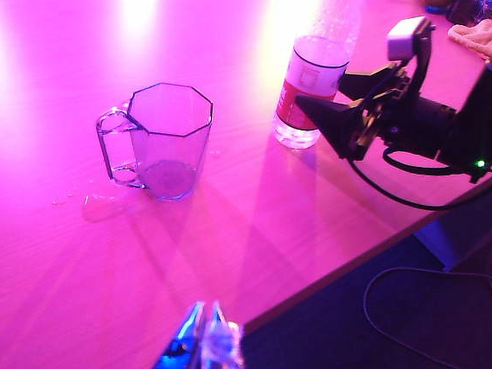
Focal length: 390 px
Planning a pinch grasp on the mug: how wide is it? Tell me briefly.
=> About 10.0 cm.
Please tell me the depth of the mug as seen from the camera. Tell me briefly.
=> 41.0 cm.
